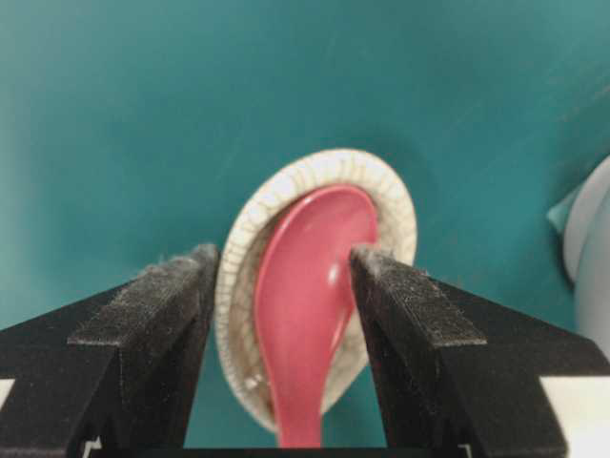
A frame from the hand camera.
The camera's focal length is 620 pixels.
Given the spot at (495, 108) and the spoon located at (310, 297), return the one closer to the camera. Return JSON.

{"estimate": "spoon located at (310, 297)"}

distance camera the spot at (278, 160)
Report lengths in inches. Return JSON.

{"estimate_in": 7.4}

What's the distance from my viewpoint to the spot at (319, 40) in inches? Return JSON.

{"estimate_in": 7.1}

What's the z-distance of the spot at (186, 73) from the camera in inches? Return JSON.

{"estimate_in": 6.6}

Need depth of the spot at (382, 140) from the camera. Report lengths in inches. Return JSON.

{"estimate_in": 7.8}

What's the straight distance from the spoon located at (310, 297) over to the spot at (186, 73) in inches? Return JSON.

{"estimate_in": 2.8}

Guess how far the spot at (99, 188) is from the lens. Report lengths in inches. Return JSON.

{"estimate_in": 6.7}

